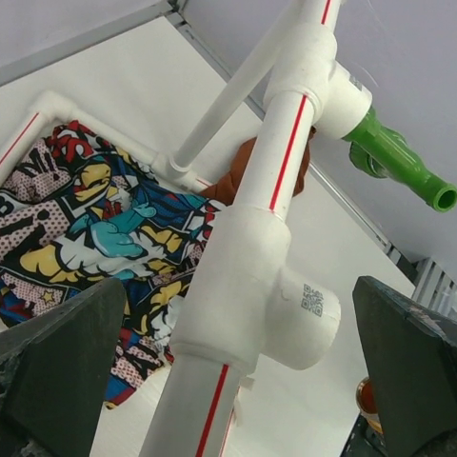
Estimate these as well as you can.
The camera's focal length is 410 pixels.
To be level with the spout seen at (384,157), the gripper must still advance 13.4 cm.
The side-to-side move that centers the gripper on the spout seen at (384,157) is 9.9 cm to the right.
